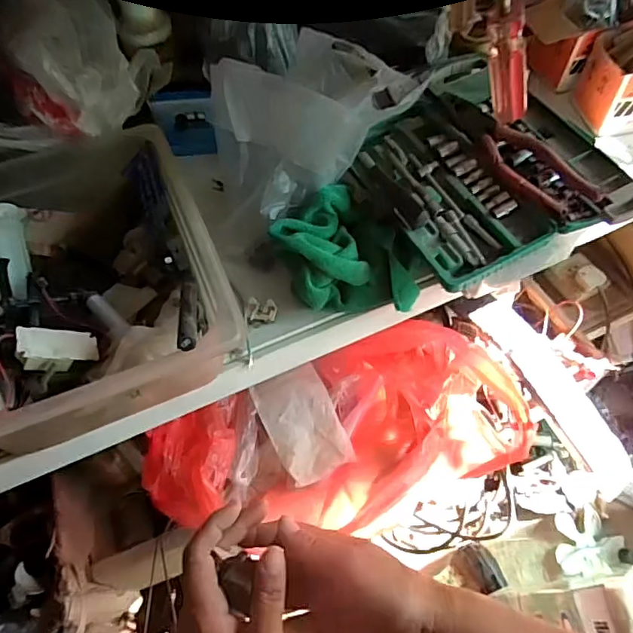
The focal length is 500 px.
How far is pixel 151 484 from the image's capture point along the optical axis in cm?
56.7

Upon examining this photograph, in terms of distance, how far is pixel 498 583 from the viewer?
1231 millimetres

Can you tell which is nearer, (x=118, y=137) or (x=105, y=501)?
(x=118, y=137)

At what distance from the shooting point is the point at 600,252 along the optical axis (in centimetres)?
102.5

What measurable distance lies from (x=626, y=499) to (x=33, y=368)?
1498 millimetres

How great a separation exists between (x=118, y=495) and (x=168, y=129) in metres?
0.512

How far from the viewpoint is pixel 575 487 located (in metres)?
1.329

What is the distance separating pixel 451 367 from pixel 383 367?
3.72 inches

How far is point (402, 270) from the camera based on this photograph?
0.521 m

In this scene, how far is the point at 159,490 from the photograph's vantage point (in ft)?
1.823

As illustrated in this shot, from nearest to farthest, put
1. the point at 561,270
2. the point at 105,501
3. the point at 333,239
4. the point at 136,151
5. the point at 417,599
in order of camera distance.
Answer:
1. the point at 417,599
2. the point at 333,239
3. the point at 136,151
4. the point at 105,501
5. the point at 561,270

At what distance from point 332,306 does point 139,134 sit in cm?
28.4

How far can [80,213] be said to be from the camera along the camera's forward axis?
0.593 meters

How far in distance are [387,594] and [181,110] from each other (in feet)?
1.886

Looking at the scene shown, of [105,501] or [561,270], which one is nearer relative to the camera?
[105,501]

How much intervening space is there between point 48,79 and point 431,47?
1.367 feet

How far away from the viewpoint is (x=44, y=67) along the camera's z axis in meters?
0.488

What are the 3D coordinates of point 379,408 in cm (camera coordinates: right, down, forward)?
(9.1, 13.3, 72.6)

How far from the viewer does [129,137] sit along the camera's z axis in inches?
21.78

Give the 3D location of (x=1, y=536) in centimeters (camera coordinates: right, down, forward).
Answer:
(-41.8, 29.2, 66.8)

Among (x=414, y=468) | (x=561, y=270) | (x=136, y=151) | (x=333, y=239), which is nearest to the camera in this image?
(x=333, y=239)

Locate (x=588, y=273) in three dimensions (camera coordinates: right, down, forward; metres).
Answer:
(0.527, -0.083, 0.979)
